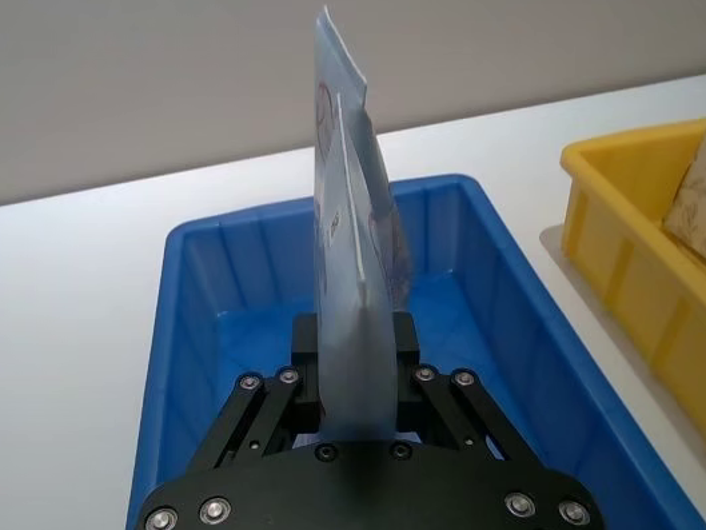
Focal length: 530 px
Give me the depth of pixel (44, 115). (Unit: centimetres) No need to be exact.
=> around 38 cm
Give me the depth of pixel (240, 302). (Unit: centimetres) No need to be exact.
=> around 34 cm
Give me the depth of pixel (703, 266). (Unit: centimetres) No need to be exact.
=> around 33 cm
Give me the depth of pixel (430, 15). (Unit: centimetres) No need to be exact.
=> around 40 cm
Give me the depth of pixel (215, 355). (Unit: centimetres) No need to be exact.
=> around 31 cm
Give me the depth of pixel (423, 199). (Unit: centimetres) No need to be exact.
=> around 31 cm
